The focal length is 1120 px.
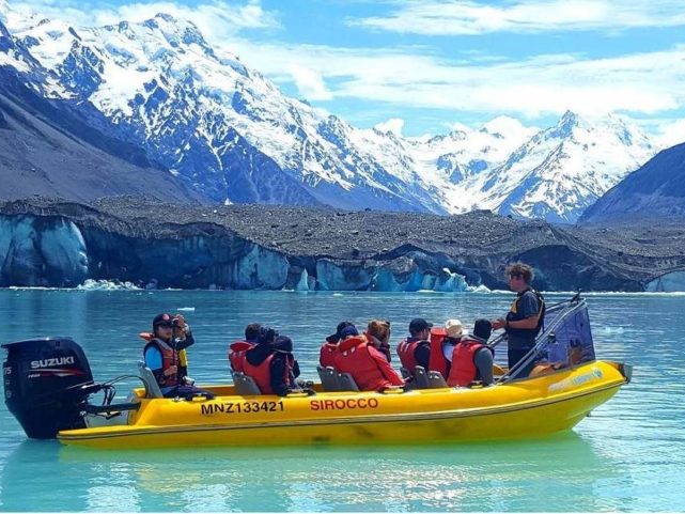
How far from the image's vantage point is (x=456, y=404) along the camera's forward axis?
15367 millimetres

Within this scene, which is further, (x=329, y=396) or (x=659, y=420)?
(x=659, y=420)

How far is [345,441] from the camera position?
50.6 ft

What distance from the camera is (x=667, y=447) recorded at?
16.1 m

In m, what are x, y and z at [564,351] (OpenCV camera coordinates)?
(3.23, 1.37, 16.20)

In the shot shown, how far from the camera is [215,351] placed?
33.2 m

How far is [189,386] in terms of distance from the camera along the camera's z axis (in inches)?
621

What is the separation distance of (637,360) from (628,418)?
40.6ft

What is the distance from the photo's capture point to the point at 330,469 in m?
14.2

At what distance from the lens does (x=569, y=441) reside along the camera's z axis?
16149mm

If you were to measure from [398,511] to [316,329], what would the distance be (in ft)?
106

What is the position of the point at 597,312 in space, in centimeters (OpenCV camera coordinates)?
(1514, 330, 6611)

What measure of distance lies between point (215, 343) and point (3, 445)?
66.0 feet

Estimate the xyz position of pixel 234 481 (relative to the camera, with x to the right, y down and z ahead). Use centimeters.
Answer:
(-131, 272, 1363)

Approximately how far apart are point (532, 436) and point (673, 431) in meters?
2.80

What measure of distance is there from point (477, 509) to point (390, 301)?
67.6 metres

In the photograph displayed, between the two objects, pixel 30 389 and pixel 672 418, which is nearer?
pixel 30 389

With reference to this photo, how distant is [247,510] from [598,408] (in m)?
9.06

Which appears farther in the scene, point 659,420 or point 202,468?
point 659,420

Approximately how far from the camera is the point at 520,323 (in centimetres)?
1560

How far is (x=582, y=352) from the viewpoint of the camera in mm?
16596
